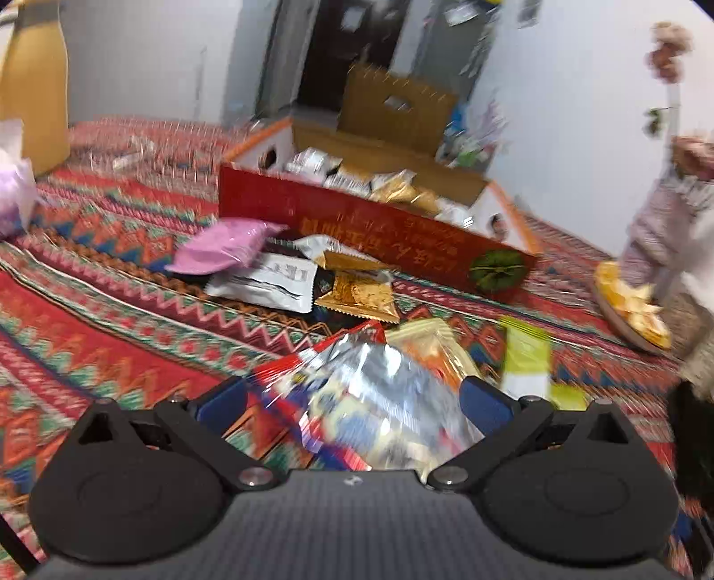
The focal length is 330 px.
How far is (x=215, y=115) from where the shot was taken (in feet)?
7.57

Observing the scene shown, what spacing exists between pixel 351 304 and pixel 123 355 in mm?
175

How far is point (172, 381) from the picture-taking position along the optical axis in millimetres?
185

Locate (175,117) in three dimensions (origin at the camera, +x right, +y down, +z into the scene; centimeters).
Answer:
(-155.9, -156.5, 228.4)

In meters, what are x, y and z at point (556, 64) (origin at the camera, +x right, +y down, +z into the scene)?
(0.977, -1.125, 1.090)

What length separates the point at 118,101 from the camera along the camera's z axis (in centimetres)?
211.7

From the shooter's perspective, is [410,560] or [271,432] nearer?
[410,560]

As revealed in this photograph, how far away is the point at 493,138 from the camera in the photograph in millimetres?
1810

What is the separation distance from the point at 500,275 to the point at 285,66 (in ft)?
13.72

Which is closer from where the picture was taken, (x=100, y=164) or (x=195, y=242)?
(x=195, y=242)

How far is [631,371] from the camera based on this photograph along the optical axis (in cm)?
31.3

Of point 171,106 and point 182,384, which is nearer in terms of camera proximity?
point 182,384

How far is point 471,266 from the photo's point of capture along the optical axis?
12.36 inches

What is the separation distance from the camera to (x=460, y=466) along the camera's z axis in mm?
62

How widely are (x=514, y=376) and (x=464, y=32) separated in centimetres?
302.3

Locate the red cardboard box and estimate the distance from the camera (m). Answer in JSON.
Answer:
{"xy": [379, 232], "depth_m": 0.303}

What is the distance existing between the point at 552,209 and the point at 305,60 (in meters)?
4.11

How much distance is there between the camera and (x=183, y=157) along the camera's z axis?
42.2 cm
